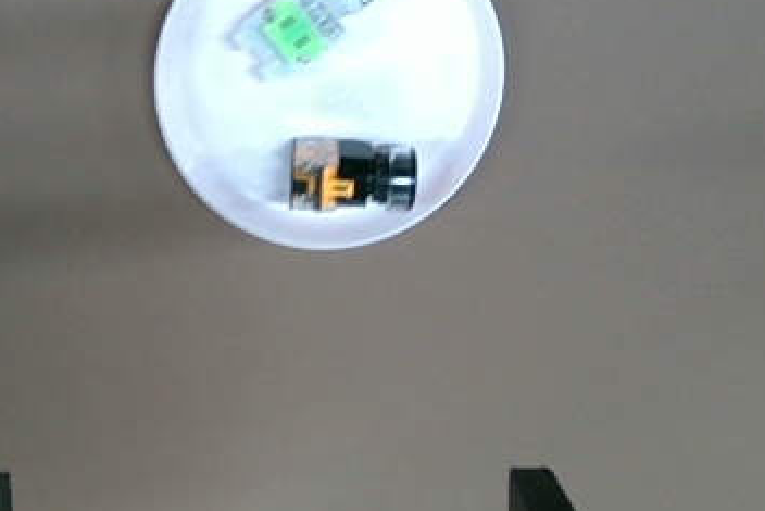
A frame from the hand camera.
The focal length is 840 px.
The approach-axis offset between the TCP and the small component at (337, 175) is 11 in.
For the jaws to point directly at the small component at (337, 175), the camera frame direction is up.
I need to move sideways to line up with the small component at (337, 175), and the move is 1 in right.
